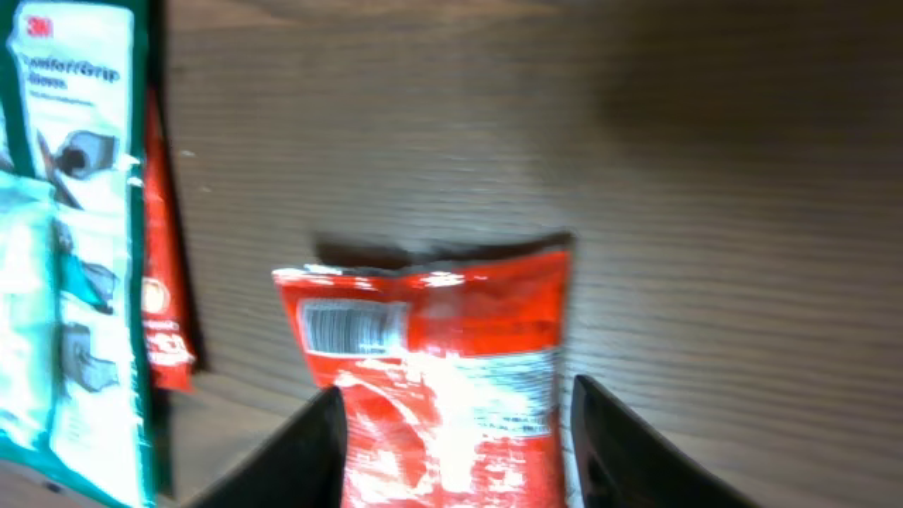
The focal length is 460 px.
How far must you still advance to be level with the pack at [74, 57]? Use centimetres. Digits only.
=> 13.5
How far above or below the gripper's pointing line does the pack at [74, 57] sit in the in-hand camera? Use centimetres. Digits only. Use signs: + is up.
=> 6.7
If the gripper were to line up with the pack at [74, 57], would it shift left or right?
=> left
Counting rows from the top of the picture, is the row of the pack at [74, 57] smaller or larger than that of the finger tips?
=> smaller
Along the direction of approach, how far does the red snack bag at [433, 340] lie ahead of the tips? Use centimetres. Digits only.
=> 5.7
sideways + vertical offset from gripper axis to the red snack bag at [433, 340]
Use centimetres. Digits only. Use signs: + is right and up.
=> (-0.5, -2.1)
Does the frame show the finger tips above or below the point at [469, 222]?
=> below
